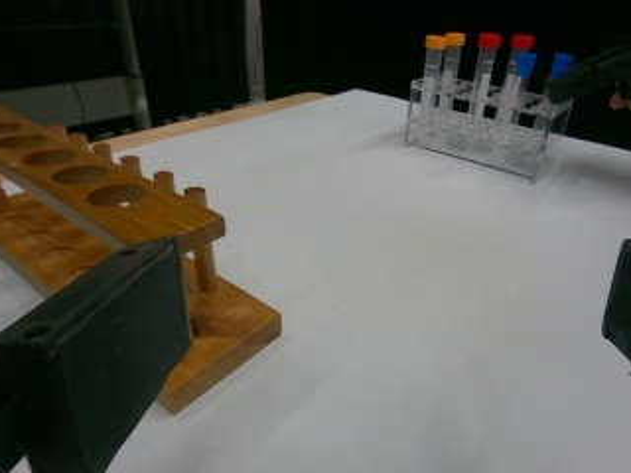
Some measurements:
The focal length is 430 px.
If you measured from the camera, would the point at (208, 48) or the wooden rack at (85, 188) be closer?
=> Should be the wooden rack at (85, 188).
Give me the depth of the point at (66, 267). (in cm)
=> Around 25.4 cm.
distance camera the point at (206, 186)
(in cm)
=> I'd estimate 38.8 cm.
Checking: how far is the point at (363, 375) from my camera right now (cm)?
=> 20.8 cm or so.
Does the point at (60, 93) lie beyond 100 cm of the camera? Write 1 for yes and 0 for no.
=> 1
